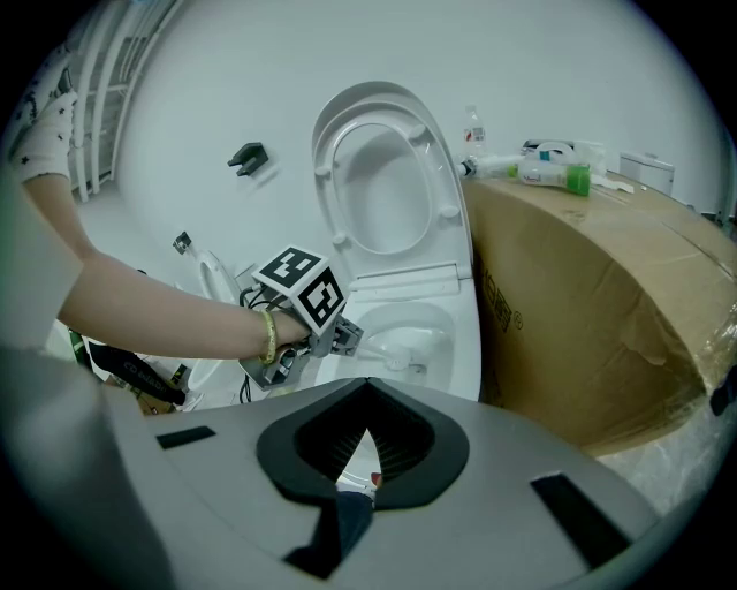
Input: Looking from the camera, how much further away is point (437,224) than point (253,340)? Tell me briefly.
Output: The depth gap between point (253,340) and the farther point (437,224) is 22.3 cm.
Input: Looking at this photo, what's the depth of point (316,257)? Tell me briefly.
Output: The distance between the lens and point (316,257) is 18.7 cm.
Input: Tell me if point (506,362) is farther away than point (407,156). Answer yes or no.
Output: No.
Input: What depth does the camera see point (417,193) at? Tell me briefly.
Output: Measured from the camera, point (417,193) is 40.2 cm away.
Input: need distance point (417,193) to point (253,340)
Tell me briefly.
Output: A string stretched from point (417,193) to point (253,340) would measure 46.2 cm.
